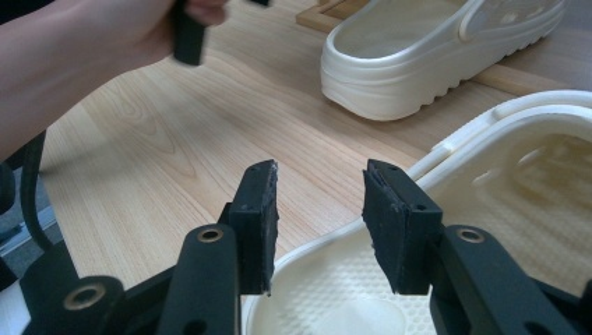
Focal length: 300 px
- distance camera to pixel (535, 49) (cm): 27.8
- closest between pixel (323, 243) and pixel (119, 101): pixel (323, 243)
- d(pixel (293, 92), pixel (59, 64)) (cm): 18.2
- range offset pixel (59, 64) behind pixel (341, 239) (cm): 5.3
